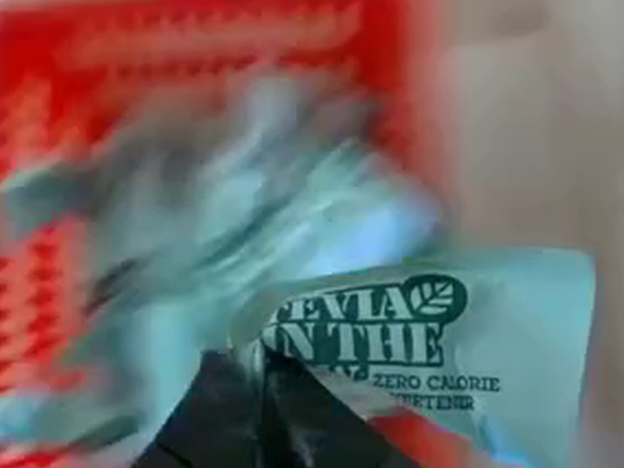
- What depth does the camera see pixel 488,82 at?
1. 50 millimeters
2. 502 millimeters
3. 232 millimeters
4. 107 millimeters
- 3
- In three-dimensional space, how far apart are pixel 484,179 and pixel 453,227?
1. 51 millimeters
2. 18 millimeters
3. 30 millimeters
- 2
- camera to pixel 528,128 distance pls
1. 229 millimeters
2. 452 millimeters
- 1
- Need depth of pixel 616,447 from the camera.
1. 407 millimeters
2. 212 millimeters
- 2
